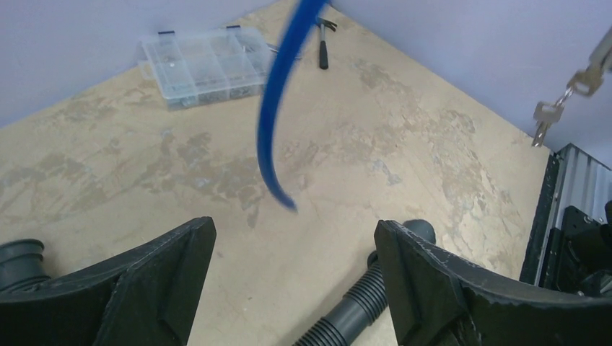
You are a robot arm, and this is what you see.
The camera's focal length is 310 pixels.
Input: What's the depth to the spot at column 56, row 89 (cm)? No need to be exact.
Output: Approximately 44 centimetres.
Input: Need depth of the spot at column 529, row 81 from the camera. (in cm) No need to be exact.
Output: Approximately 67 centimetres.
Input: Does the camera see the spot at column 154, row 100 at a greater distance than the spot at column 517, row 290? Yes or no?
Output: Yes.
Input: How much greater is the camera distance to the spot at column 195, row 26 than to the spot at column 502, row 279 (cm)? No need to be exact.
Output: Approximately 50 centimetres.
Input: From where this photo was taken, how far away is the spot at column 124, row 96 (cm)? No need to be exact.
Output: Approximately 48 centimetres.
